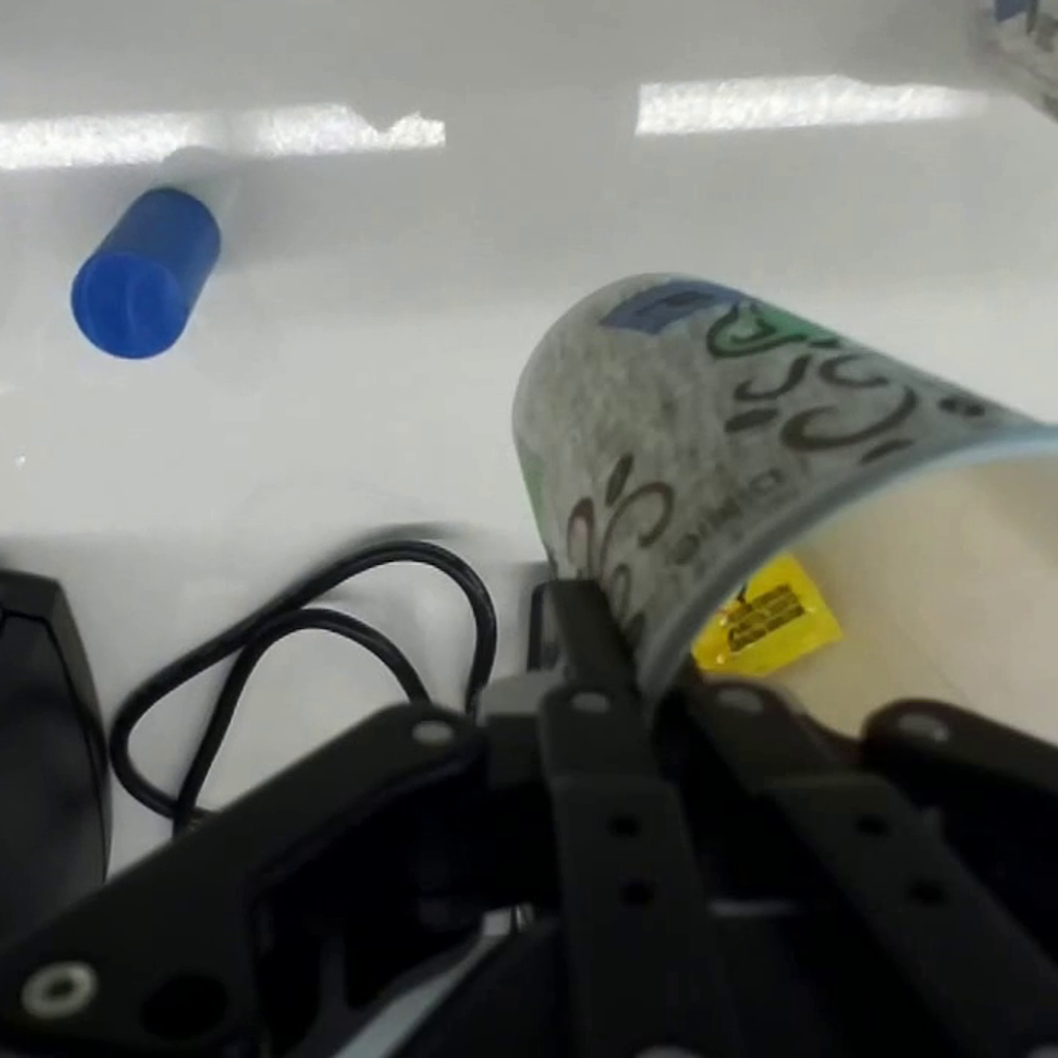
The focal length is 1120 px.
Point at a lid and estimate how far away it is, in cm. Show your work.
Location: (141, 279)
Opposite edges: (103, 243), (194, 303)
Size in pixels = sqrt((194 - 103)^2 + (303 - 243)^2) = 109 px
Physical size: about 2.6 cm
Distance from the camera = focal length * physical size / size in pixels = 1120 * 2.6 / 109 = 26.7 cm
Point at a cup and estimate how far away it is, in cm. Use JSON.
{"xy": [1018, 555], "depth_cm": 16.8}
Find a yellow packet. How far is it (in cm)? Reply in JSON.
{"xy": [773, 623], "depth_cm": 20.4}
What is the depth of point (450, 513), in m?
0.38
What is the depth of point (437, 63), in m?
0.31
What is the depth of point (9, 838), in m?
0.35
